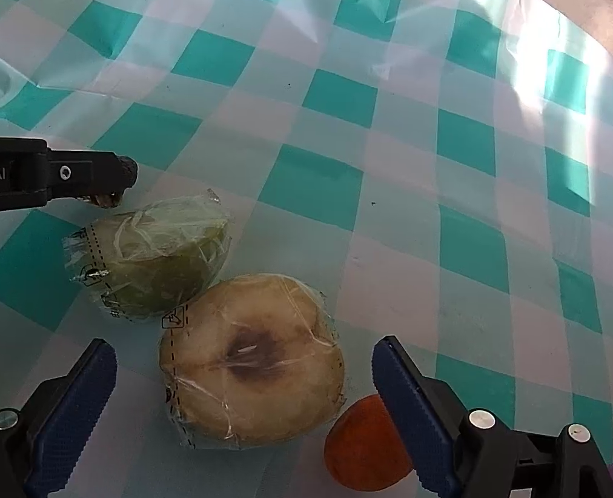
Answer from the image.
Is pixel (94, 192) nearer than 200 mm to the camera or not?
Answer:
Yes.
Is pixel (552, 309) nearer than 370 mm to the camera or not?
Answer:
Yes.
Is pixel (146, 323) nearer than 70 mm to the camera or not?
Answer:
No.
Is pixel (53, 255) nearer than 70 mm to the camera or not?
Answer:
No.
Is pixel (447, 137) nearer than 600 mm to the camera or not?
Answer:
Yes.
Is pixel (214, 223) nearer than 200 mm to the camera or not?
Answer:
Yes.
Find the distance between pixel (377, 245) and the camera. Give it in millimeters.
Answer:
Approximately 206 mm.
Distance, pixel (377, 245) to pixel (94, 192) (millimeters)?
Answer:
Approximately 147 mm.
